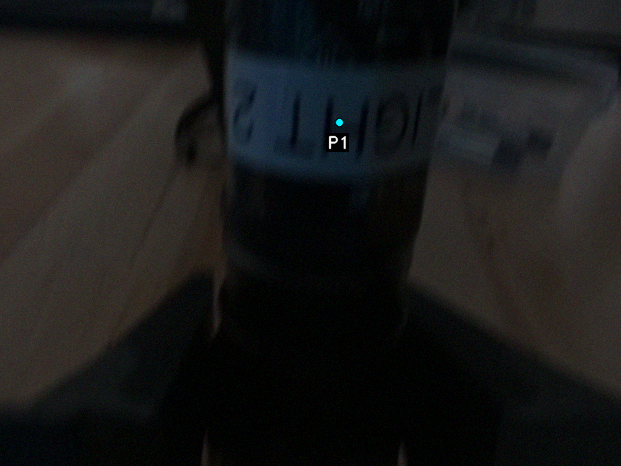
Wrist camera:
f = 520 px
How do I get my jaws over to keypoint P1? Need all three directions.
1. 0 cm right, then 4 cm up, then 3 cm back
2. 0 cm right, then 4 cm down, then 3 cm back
1
